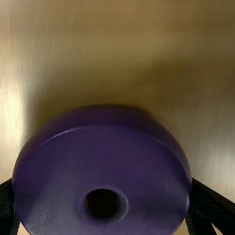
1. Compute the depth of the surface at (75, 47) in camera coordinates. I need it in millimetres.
Looks like 72 mm.
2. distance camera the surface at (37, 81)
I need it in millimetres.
That's 75 mm.
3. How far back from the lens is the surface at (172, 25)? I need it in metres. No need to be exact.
It's 0.07 m away.
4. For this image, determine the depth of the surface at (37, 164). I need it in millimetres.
Its depth is about 66 mm.
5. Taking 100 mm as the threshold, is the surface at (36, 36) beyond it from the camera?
no
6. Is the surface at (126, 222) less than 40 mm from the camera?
no
